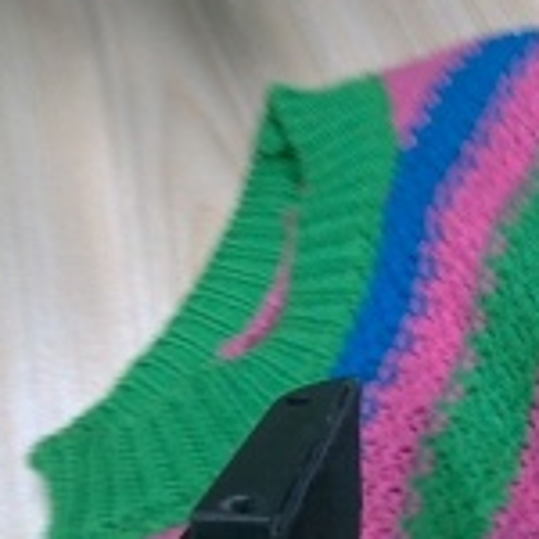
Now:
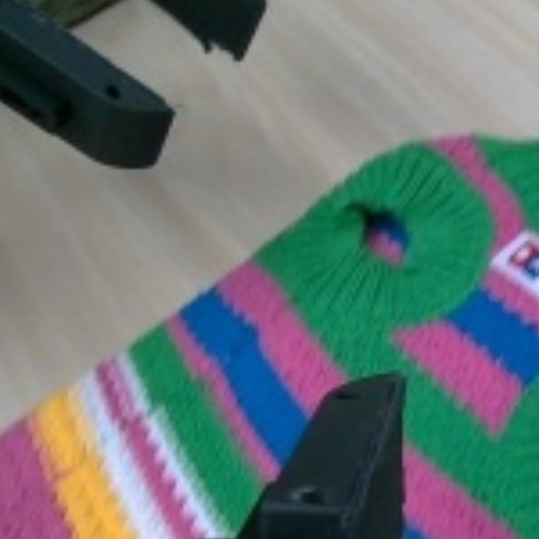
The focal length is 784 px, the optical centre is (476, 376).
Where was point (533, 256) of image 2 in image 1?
out of view
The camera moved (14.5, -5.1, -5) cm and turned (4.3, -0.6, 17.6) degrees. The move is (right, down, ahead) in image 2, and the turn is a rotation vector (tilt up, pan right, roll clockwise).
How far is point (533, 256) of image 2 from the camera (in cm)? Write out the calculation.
Match in image 1: out of view, so can't triangulate
Estimated depth ≈ 21.7 cm
